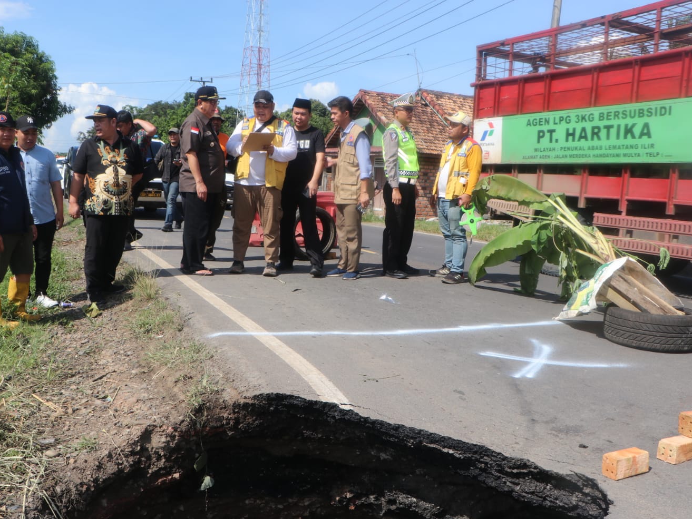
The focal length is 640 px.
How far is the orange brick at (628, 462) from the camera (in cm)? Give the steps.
Edge pixels: (601, 469), (649, 458)
Physical size: about 23.3 cm
Size in pixels = sqrt((649 - 601)^2 + (469 - 458)^2) = 49 px
Distance = focal length * physical size / size in pixels = 640 * 23.3 / 49 = 304.3 cm
